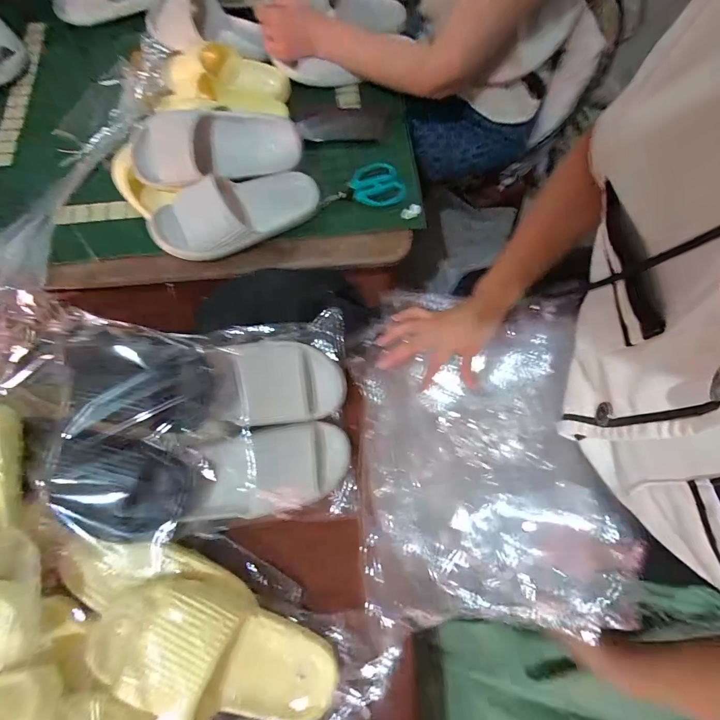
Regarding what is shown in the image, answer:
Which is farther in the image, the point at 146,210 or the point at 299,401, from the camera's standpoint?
the point at 146,210

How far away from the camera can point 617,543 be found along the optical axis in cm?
39.4

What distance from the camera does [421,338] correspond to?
0.519 metres

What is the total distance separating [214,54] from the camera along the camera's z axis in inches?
28.28

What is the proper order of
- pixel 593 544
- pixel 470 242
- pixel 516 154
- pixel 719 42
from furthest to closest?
pixel 470 242
pixel 516 154
pixel 593 544
pixel 719 42

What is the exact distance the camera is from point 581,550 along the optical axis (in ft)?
1.334

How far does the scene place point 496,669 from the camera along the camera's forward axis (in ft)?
2.175

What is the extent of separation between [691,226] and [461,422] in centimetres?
34.8

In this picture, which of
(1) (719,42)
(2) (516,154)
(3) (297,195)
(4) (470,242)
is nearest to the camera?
(1) (719,42)

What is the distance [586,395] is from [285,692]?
0.451m

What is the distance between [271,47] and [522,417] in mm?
767

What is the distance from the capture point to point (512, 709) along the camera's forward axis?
63.5cm

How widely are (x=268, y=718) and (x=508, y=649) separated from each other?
1.584 ft

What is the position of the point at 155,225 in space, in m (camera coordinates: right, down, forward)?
(-0.319, -0.210, 0.567)

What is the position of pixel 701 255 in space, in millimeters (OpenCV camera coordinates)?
(181, -56, 193)

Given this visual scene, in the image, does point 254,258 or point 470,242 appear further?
point 470,242

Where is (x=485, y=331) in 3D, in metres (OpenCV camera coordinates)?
(0.174, -0.039, 0.504)

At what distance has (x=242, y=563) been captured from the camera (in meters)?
0.456

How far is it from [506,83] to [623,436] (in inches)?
29.95

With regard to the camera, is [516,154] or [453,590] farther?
[516,154]

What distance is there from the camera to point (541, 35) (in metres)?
0.643

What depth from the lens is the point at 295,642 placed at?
1.379 ft

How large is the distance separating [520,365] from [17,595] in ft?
2.011
